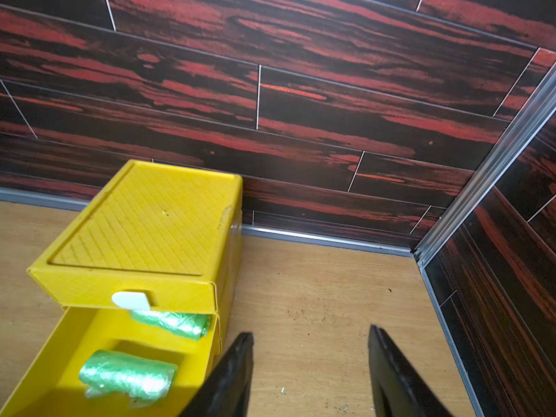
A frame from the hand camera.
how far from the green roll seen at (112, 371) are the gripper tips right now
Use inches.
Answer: Around 13.2 in
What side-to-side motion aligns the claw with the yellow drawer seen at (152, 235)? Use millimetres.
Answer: 198 mm to the left
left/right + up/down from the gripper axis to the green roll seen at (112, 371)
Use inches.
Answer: 9.4 in to the left, then 8.2 in down
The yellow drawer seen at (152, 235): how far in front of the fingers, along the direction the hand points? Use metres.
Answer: Around 0.191 m
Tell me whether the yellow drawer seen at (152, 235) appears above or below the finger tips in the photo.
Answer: Above
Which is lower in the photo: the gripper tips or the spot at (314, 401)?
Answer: The spot at (314, 401)
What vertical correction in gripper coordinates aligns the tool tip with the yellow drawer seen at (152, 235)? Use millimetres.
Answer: 75 mm down
